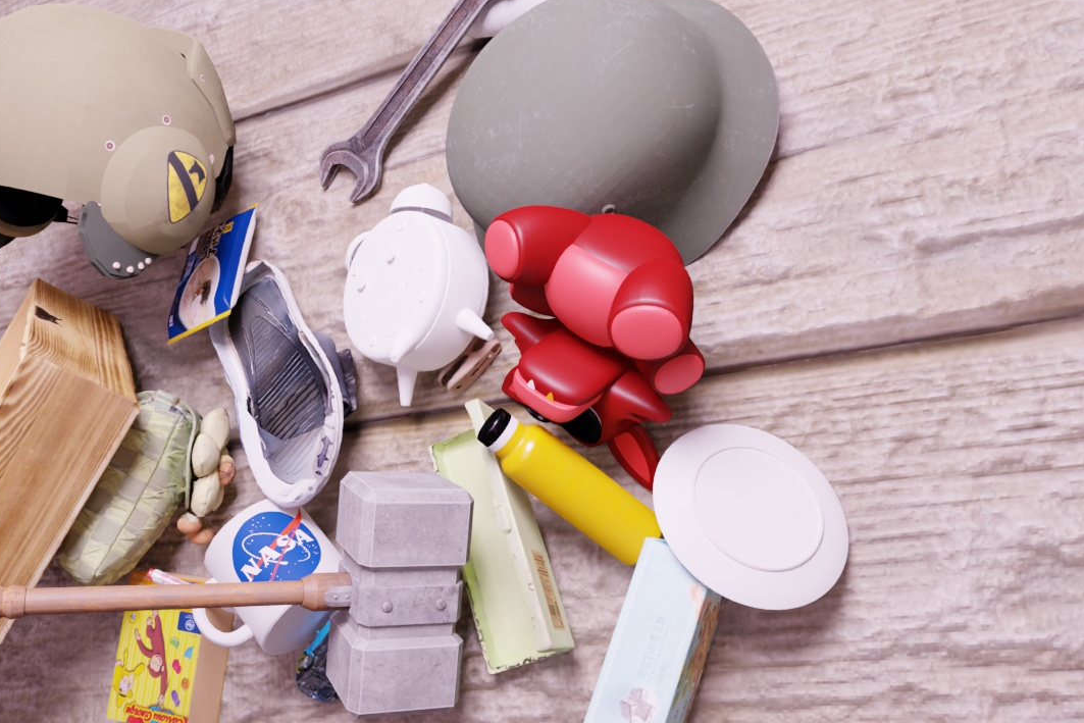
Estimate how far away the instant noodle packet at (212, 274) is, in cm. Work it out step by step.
Endpoints: (255, 207), (170, 343)
Real size ~ 15.1 cm
Apparent size = sqrt((255 - 170)**2 + (343 - 207)**2) = 160 px
Focal length ~ 940 px
Depth = focal length * real size / apparent size = 940 * 15.1 / 160 = 88.7 cm
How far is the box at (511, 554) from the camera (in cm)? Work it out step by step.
Endpoints: (466, 403), (540, 659)
Real size ~ 20.0 cm
Apparent size = sqrt((540 - 466)**2 + (659 - 403)**2) = 266 px
Depth = focal length * real size / apparent size = 940 * 20.0 / 266 = 70.7 cm
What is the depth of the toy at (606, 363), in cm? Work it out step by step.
Endpoints: (637, 218), (637, 482)
Real size ~ 18.4 cm
Apparent size = 482 - 218 = 264 px
Depth = focal length * real size / apparent size = 940 * 18.4 / 264 = 65.5 cm
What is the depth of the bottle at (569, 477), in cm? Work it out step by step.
Endpoints: (484, 421), (644, 542)
Real size ~ 14.2 cm
Apparent size = sqrt((644 - 484)**2 + (542 - 421)**2) = 201 px
Depth = focal length * real size / apparent size = 940 * 14.2 / 201 = 66.4 cm
